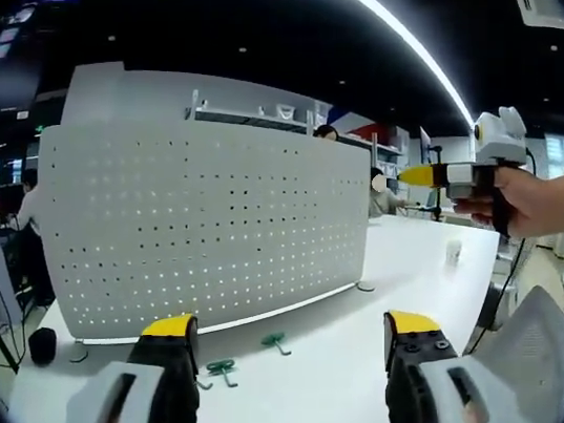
What is the true 3D distance from pixel (284,342) to the cup at (454,254) in inches?
28.5 inches.
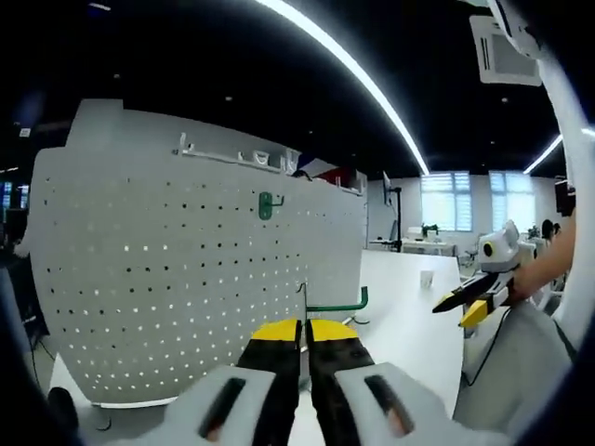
What is the true 3D distance from the small white cup at (427,276) to the white perforated mounting plate at (185,260) in inches?
36.0 inches.
